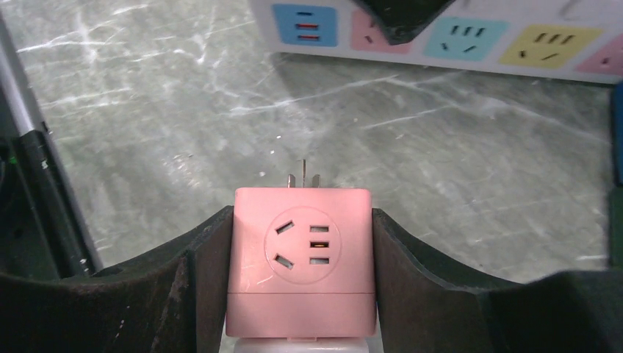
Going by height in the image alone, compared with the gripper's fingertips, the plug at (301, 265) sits lower.
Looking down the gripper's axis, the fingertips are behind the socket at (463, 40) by 8 cm.
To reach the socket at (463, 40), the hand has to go right.
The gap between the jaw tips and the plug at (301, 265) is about 4 cm.
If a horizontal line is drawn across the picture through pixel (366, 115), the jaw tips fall below it.
